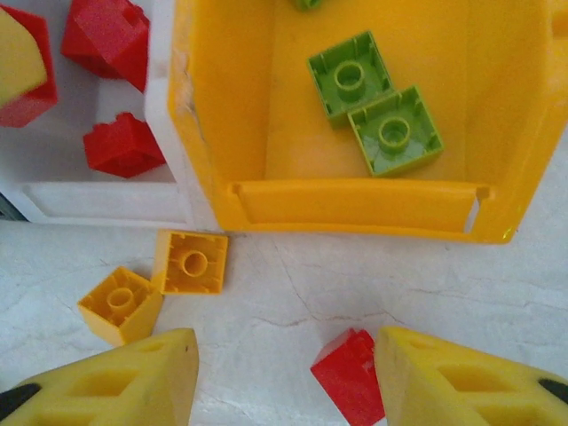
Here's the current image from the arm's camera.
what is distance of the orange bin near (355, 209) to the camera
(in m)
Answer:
around 0.139 m
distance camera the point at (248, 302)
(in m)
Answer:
around 0.190 m
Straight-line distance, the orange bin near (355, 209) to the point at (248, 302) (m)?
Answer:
around 0.086 m
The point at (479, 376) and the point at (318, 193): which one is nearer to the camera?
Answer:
the point at (479, 376)
